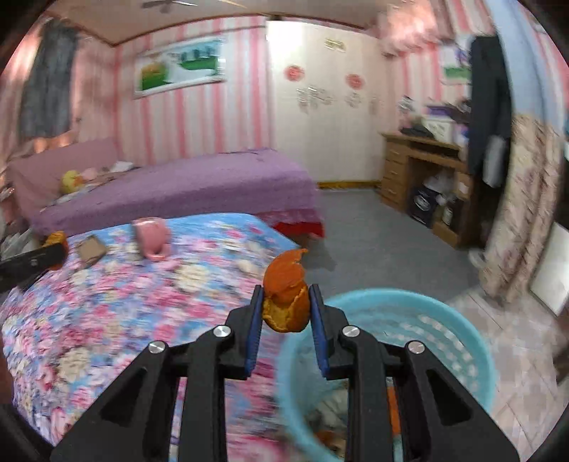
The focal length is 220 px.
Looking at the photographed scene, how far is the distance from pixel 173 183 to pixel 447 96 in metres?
2.499

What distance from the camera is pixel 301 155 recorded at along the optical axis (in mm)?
2383

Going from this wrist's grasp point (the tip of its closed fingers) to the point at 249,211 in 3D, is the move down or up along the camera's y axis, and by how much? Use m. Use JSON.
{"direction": "up", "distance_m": 0.148}

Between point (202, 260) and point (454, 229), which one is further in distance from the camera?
point (454, 229)

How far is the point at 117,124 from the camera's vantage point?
2.187 m

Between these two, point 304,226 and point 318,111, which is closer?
point 304,226

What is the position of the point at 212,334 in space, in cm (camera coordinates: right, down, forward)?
(-2.8, 3.9, 7.5)

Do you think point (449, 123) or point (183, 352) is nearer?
point (183, 352)

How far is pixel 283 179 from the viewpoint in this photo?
1072mm

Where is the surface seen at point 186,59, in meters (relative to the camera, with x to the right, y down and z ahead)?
(-1.340, -2.369, 2.046)

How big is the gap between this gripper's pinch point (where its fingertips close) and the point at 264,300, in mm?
21

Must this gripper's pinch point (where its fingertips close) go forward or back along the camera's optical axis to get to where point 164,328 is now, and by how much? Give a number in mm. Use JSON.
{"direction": "forward", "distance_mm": 99}

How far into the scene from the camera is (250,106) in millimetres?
2575

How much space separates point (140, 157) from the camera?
8.249ft

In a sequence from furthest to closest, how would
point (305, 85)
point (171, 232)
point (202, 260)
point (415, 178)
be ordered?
1. point (305, 85)
2. point (415, 178)
3. point (171, 232)
4. point (202, 260)

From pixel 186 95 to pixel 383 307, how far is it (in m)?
3.180

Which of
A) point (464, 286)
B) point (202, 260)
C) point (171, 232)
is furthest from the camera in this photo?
point (464, 286)

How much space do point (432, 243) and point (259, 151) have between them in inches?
71.85

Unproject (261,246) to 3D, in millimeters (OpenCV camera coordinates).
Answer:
(-47, 26, 448)

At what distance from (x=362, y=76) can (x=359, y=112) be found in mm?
498

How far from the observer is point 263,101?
8.430ft

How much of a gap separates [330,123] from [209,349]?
2.638 m

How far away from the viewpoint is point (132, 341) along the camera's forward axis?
0.202 metres

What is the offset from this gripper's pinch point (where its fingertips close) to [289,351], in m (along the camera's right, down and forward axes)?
(0.004, 0.083, 0.070)

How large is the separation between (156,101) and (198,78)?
2.186 feet

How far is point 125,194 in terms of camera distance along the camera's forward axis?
98.3cm

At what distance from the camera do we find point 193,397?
4.5 centimetres
